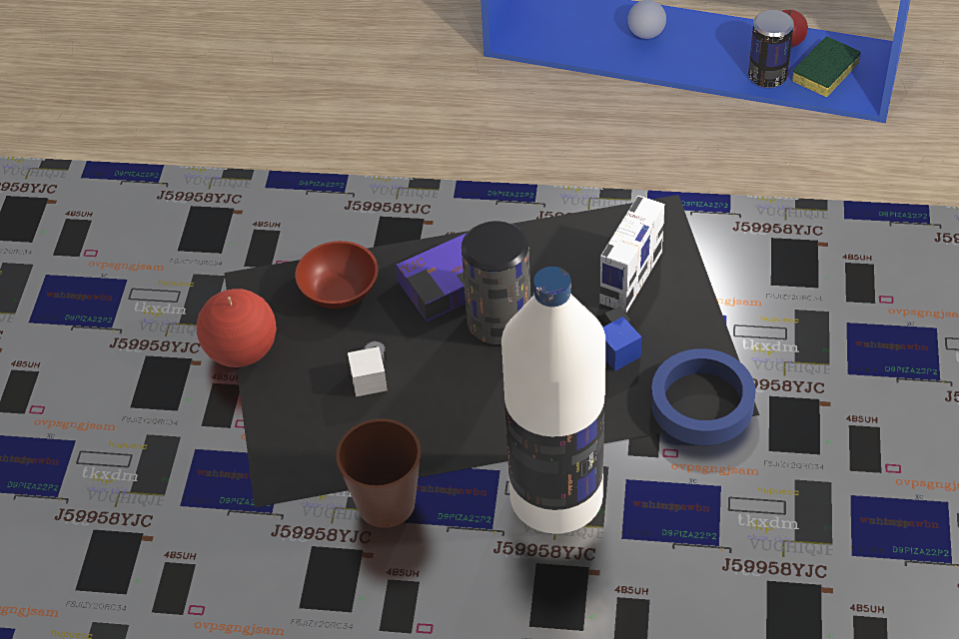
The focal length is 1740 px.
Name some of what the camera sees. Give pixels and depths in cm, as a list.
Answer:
- bowl (337, 274): 183.5 cm
- can (494, 278): 168.5 cm

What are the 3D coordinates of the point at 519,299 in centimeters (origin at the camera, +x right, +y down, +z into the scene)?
(4.0, -2.0, 172.3)

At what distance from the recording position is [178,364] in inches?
69.80

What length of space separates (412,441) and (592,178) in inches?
51.56

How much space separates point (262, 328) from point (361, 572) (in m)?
0.275

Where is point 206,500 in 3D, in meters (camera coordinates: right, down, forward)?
(-0.261, 0.173, 1.666)

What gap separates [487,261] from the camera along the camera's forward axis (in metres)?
1.680

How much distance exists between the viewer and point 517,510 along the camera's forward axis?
5.347 ft

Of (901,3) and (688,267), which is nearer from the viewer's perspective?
(688,267)

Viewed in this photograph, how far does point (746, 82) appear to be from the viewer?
2.955 meters

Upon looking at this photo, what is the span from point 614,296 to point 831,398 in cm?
24.1

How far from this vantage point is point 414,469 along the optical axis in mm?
1575

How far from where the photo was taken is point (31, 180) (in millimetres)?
1951

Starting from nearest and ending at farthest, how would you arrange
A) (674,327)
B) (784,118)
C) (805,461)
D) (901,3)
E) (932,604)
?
(932,604) < (805,461) < (674,327) < (901,3) < (784,118)

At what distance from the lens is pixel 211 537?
1.639 metres

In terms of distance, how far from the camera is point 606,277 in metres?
1.761

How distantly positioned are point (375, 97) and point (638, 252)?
52.02 inches
